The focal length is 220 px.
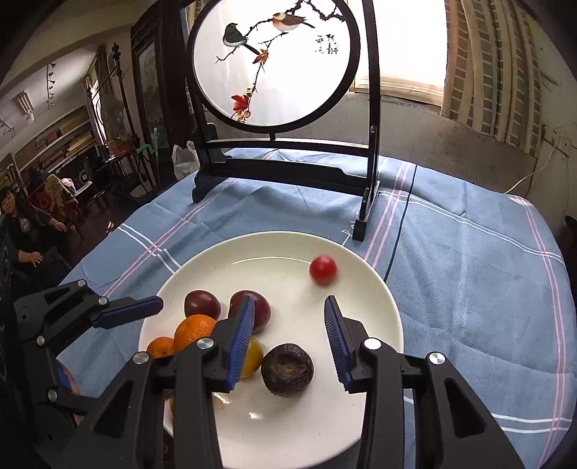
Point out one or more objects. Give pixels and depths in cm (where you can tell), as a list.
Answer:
- cherry tomato (323, 270): 22.5 cm
- plate (361, 404)

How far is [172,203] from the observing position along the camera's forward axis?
431 mm

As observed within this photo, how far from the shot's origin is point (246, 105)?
315 millimetres

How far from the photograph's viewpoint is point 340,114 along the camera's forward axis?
34.23 inches

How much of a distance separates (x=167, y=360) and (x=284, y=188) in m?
0.383

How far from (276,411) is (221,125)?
1462mm

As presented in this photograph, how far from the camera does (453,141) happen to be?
25.94 inches

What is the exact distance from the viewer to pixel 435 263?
24.9 cm

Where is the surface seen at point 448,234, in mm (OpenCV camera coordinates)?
(249, -17, 283)

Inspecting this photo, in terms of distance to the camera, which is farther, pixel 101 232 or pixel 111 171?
pixel 111 171

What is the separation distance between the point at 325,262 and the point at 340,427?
0.521 feet

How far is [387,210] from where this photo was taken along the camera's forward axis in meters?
0.342

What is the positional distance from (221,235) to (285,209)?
4.49 inches

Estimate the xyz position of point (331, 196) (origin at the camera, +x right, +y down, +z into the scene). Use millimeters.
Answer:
(75, -91, 395)

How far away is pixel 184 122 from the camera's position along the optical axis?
48.08 inches

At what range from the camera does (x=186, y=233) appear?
0.326 metres

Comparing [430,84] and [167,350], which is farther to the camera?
[430,84]

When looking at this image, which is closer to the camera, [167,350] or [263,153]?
[167,350]
